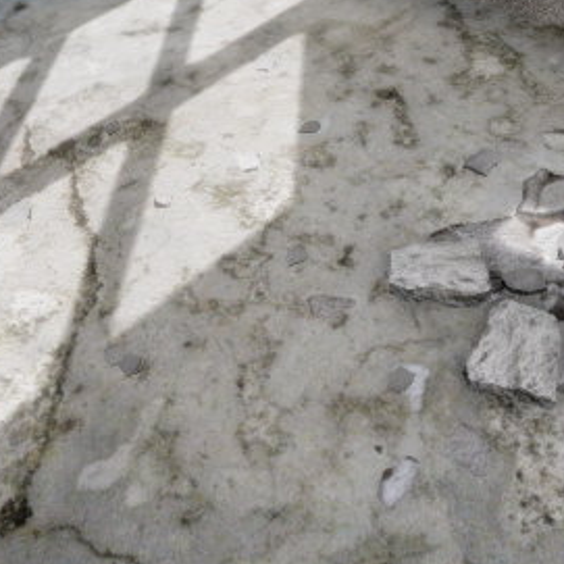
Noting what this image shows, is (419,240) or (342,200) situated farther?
(342,200)

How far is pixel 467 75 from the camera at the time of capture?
348 cm

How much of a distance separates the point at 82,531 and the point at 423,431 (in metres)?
1.15

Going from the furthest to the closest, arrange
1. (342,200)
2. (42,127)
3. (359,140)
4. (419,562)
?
1. (42,127)
2. (359,140)
3. (342,200)
4. (419,562)

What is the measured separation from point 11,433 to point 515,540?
1.74 metres

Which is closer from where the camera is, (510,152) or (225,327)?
(225,327)

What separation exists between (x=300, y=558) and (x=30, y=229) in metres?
2.00

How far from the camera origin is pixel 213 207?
3.08m

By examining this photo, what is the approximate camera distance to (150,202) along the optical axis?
3.16m

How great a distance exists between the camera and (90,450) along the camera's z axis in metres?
2.35

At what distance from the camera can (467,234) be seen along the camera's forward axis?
2.76m

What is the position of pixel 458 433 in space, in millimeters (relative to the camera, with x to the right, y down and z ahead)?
(574, 488, 2209)

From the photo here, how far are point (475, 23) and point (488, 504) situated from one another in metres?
2.82

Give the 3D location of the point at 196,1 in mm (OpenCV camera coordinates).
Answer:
(-586, -1927, 4441)

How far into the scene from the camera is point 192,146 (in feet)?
11.2

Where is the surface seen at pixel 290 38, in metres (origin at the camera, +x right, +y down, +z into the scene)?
(0.05, -1.48, 3.96)

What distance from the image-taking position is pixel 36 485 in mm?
2296

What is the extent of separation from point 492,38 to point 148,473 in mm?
2935

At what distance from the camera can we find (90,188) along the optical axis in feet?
10.8

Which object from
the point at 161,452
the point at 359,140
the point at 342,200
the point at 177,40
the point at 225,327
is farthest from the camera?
the point at 177,40

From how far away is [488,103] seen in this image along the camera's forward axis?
331cm

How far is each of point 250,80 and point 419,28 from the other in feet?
3.43

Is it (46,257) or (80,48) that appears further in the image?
(80,48)
